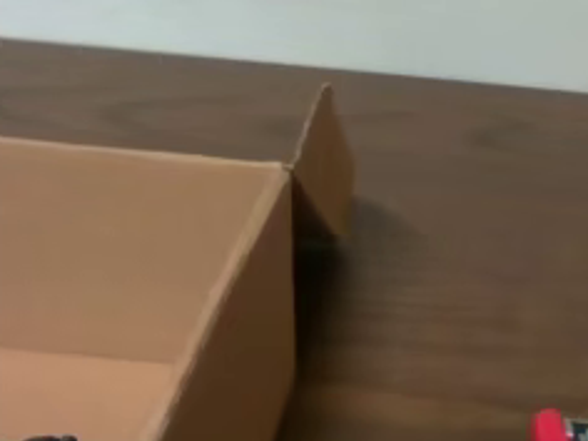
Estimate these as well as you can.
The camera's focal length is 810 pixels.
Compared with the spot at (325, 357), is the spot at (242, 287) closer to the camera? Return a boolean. true
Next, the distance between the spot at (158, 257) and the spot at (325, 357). 8.3 centimeters
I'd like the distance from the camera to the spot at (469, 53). 59.2 centimeters
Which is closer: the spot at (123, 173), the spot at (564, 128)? the spot at (123, 173)
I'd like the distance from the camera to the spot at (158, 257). 32.9 centimeters
